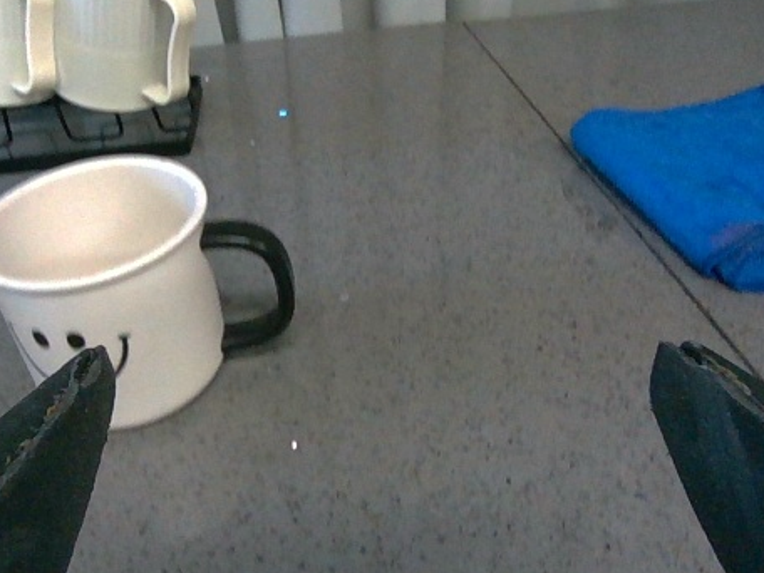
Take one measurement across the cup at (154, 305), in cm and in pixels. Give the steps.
Physical size ≈ 11.8 cm
Edges: (77, 163), (201, 391)
Size in pixels = √((201 − 77)² + (391 − 163)²) = 260 px
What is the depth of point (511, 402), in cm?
28.5
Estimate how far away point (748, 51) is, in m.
0.60
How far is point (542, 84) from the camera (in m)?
0.57
